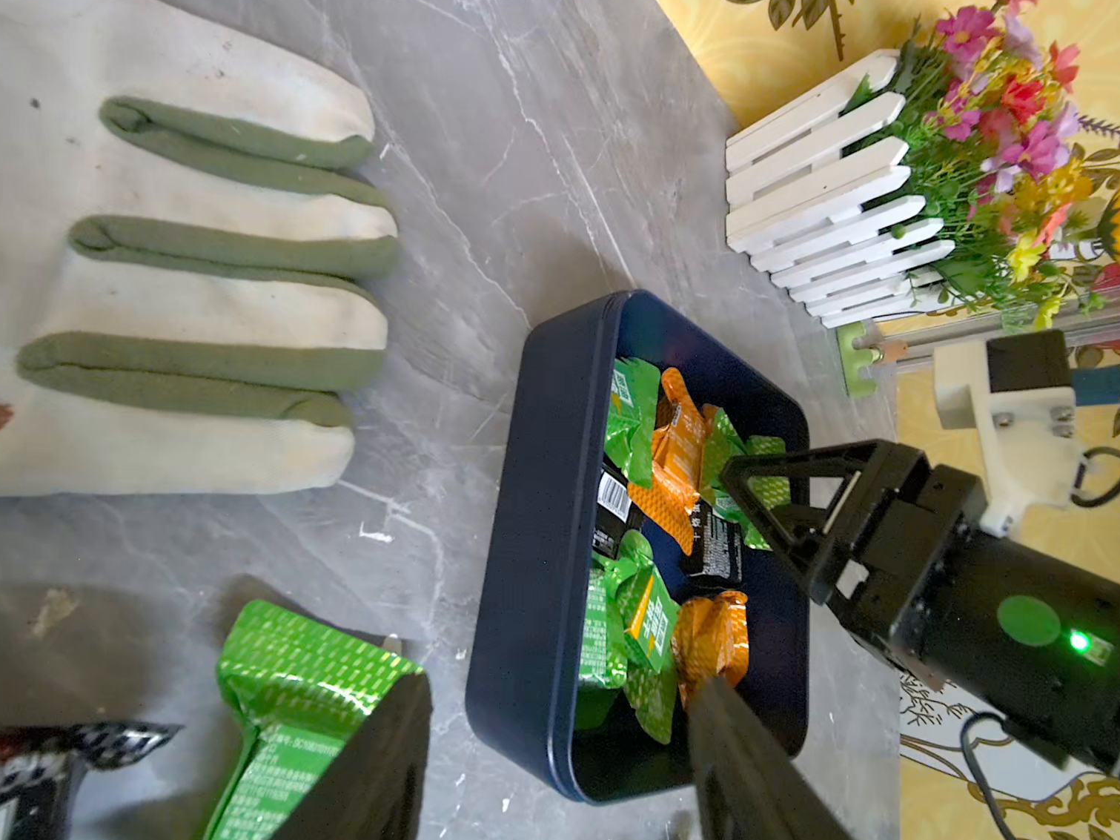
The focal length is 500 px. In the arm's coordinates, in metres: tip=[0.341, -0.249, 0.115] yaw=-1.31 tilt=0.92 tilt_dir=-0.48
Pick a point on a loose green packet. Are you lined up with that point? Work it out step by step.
Loose green packet: pixel (299, 685)
Going straight down, the gripper lands at: (346, 615)
Error right in the image ≈ -0.016 m
Error up in the image ≈ -0.017 m
Image right, in the arm's axes = (cos(yaw), sin(yaw)) = (cos(-1.31), sin(-1.31)) = (0.258, -0.966)
Image up, in the arm's axes = (-sin(yaw), cos(yaw)) = (0.966, 0.258)
Move = error right × image right + error up × image up = -0.016 × (0.258, -0.966) + (-0.017) × (0.966, 0.258) = (-0.021, 0.011) m
Goal = tip + move = (0.341, -0.249) + (-0.021, 0.011) = (0.320, -0.238) m
Distance to move = √((-0.021)² + 0.011²) = 0.024 m
Lined up (within 0.02 m)? 0.024 ≥ 0.02, so no
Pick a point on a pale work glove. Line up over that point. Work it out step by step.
Pale work glove: pixel (146, 261)
Going straight down, the gripper lands at: (346, 615)
Error right in the image ≈ -0.066 m
Error up in the image ≈ 0.101 m
Image right, in the arm's axes = (cos(yaw), sin(yaw)) = (cos(-1.31), sin(-1.31)) = (0.258, -0.966)
Image up, in the arm's axes = (-sin(yaw), cos(yaw)) = (0.966, 0.258)
Move = error right × image right + error up × image up = -0.066 × (0.258, -0.966) + 0.101 × (0.966, 0.258) = (0.081, 0.090) m
Goal = tip + move = (0.341, -0.249) + (0.081, 0.090) = (0.422, -0.159) m
Distance to move = √(0.081² + 0.090²) = 0.121 m
Already lined up (within 0.02 m)? 0.121 ≥ 0.02, so no
